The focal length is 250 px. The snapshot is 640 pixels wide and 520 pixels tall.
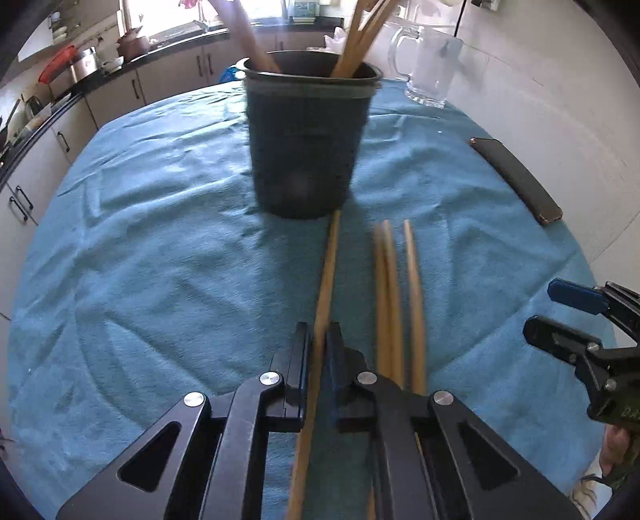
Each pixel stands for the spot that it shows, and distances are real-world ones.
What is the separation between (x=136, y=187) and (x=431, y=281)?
0.877ft

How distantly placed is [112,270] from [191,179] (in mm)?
103

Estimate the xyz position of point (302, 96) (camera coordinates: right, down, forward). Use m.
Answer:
(-0.007, -0.076, 0.091)

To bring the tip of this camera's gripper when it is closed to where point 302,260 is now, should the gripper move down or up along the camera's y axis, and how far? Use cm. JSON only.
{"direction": "up", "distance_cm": 3.8}

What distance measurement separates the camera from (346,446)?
98 millimetres

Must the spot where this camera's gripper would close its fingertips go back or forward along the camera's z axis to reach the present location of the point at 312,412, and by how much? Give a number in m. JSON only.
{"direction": "back", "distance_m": 0.023}

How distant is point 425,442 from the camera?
0.192 feet

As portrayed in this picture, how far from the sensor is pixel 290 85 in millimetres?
86

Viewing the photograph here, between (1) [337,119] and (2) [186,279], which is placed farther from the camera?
(2) [186,279]

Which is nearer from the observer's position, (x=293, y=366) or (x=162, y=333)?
(x=293, y=366)

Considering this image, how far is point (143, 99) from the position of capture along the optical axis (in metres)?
0.819

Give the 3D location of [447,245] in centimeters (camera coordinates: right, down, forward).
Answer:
(9.7, -1.6, 16.7)

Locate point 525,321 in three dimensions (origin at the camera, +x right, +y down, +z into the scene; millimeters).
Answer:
(160, 42, 137)

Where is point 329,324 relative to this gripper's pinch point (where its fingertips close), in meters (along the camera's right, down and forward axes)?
(0.006, -0.003, 0.001)

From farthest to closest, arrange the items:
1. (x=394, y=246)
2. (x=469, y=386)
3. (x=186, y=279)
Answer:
(x=394, y=246)
(x=186, y=279)
(x=469, y=386)

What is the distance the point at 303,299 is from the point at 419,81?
1.386 feet

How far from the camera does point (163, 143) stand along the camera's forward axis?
0.734ft

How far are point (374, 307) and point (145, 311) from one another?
0.142 metres

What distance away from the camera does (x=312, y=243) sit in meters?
0.159

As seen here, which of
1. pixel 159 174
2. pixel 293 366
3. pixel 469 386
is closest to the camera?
pixel 293 366

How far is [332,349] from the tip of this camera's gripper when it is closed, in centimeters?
3.3

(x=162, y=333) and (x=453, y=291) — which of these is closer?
(x=162, y=333)

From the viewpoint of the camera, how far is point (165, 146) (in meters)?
0.221

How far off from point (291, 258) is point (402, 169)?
0.467ft

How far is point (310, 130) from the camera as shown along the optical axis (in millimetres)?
109

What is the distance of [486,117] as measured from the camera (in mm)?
397

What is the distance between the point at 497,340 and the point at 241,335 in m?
0.164
